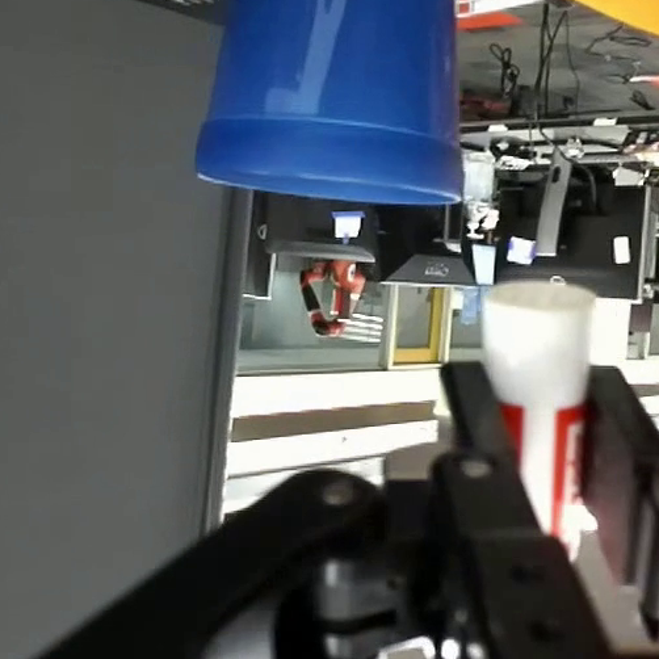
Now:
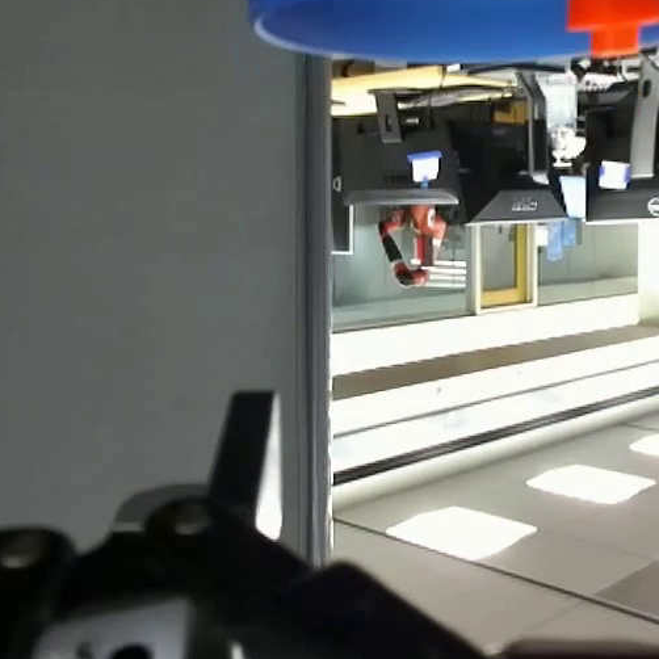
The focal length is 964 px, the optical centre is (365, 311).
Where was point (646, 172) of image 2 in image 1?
[549, 251]
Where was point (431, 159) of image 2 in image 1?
[353, 218]
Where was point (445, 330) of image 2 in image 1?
[356, 381]
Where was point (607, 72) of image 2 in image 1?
[521, 156]
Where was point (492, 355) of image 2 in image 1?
[401, 409]
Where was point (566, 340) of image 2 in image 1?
hidden
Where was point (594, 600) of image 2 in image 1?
hidden
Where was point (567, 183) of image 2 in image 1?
[480, 253]
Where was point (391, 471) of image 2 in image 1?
hidden
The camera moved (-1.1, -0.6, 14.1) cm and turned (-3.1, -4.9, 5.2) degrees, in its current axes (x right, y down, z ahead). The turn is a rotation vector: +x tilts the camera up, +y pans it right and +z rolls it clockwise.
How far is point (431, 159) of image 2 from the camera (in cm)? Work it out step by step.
In image 1: (353, 218)
Lens distortion: small
With the camera's turn undone = (353, 218) rotated by (3.1, 4.9, -5.2) degrees = (425, 163)
Disparity in x = 425 - 431 = -6 px, too small to triangulate
Depth by eye ~ 398.0 cm
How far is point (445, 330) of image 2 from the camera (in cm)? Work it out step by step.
In image 1: (356, 381)
Lens distortion: small
With the camera's turn undone = (356, 381) rotated by (3.1, 4.9, -5.2) degrees = (442, 326)
Disparity in y = 326 - 330 = -4 px, too small to triangulate
Depth by eye ~ 572.3 cm
